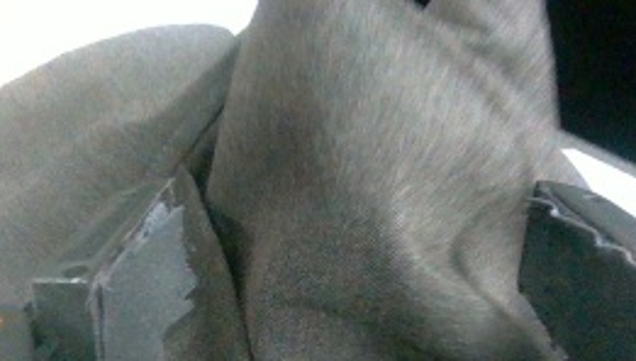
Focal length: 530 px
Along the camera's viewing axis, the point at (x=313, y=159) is 9.2 cm out.
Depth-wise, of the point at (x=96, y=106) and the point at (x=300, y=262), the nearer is the point at (x=300, y=262).
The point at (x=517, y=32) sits 11.8 cm from the camera.
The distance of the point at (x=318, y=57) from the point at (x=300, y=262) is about 3.6 cm.
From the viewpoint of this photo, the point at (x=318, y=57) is 9.1 cm away.
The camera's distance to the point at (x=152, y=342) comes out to 7.9 cm.
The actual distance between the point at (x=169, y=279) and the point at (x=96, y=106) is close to 11.5 cm.
